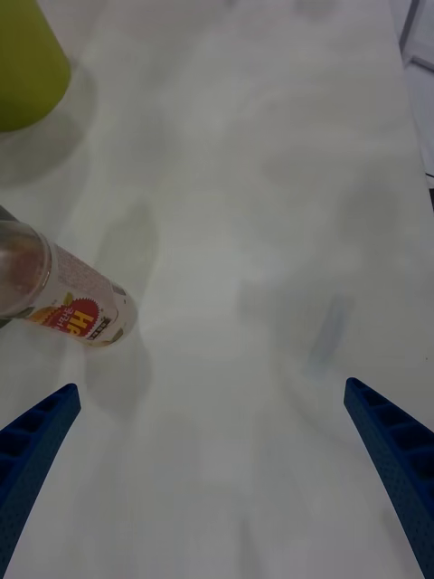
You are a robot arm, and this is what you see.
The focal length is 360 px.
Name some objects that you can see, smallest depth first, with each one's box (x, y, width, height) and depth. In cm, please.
clear plastic bottle: [0, 221, 136, 125]; 23.6 cm
green cup: [0, 0, 71, 131]; 44.4 cm

